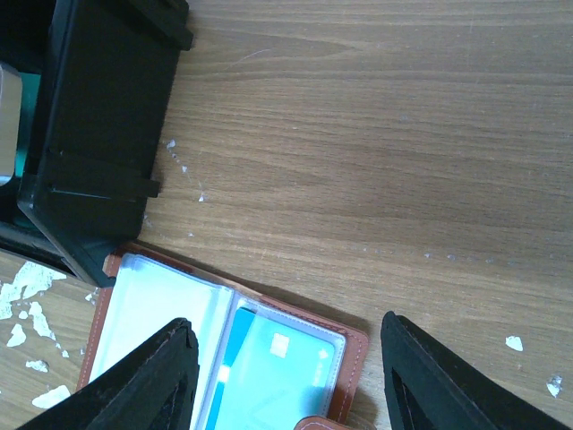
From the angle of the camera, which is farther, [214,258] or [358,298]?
[214,258]

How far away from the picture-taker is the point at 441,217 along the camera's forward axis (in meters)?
0.165

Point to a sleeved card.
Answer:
(277, 363)

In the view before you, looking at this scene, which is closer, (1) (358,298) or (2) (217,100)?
(1) (358,298)

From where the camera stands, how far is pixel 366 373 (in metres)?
0.170

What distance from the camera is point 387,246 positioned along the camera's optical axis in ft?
0.562

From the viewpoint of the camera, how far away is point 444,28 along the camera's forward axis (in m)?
0.169

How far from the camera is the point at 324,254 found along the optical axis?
0.180 metres

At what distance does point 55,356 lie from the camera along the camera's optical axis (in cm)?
22.8

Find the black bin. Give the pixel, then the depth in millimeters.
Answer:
(98, 116), 162 millimeters

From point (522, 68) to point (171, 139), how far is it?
7.33 inches

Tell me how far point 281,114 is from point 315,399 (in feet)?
0.480

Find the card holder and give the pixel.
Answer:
(161, 322)

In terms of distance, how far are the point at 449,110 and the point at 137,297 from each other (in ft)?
0.636

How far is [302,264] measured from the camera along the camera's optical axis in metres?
0.183

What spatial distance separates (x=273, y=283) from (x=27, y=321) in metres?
0.181

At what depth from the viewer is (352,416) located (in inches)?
6.67

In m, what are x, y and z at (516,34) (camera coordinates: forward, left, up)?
(0.160, -0.105, 0.084)

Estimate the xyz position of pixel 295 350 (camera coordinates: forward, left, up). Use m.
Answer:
(0.171, -0.003, -0.065)

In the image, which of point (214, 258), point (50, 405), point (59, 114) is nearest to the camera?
point (59, 114)
